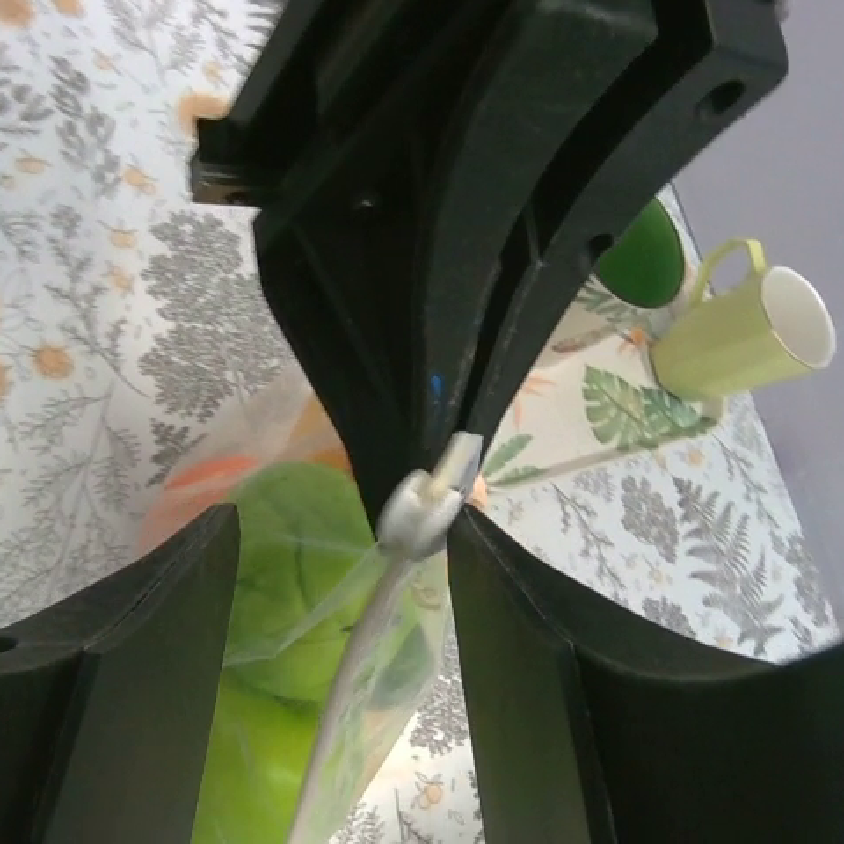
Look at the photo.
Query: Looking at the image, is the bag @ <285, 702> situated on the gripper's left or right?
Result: left
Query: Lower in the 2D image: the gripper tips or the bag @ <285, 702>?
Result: the bag @ <285, 702>
